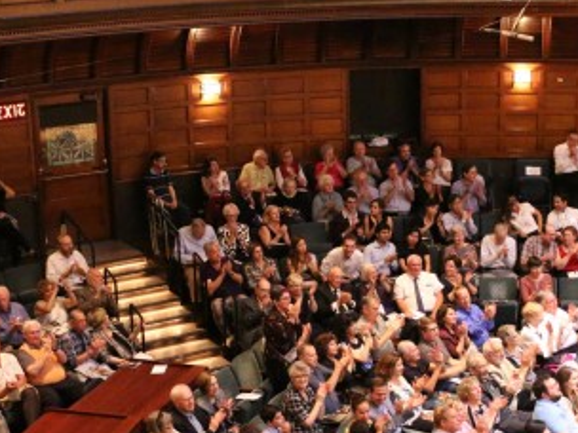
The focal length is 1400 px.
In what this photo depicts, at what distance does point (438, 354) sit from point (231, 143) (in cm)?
551

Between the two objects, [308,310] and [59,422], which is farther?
[308,310]

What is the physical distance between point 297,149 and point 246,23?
2.16m

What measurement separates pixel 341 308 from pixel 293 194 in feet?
9.75

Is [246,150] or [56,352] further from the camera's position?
[246,150]

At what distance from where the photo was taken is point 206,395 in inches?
417

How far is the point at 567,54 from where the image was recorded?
16726mm

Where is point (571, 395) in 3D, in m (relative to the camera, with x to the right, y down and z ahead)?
(2.11, 1.34, 10.32)

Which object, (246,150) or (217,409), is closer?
(217,409)

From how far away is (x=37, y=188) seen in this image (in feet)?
49.3

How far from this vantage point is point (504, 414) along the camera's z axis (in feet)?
34.9

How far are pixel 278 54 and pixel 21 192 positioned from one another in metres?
3.41

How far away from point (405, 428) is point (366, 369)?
132 cm

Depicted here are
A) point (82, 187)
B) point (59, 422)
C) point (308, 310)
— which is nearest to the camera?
point (59, 422)

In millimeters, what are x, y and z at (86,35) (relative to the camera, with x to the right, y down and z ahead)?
(-1994, -1791, 13991)

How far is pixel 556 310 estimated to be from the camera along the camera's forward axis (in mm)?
12264

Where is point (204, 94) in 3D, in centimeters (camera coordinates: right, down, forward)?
(-96, -140, 1604)

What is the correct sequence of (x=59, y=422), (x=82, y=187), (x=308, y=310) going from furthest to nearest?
(x=82, y=187), (x=308, y=310), (x=59, y=422)

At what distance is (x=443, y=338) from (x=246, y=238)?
300 cm

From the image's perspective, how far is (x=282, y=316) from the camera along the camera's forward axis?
12.0m

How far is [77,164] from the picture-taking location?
15.3 metres

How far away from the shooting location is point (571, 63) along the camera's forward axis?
1672 centimetres

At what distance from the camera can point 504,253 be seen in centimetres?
1415
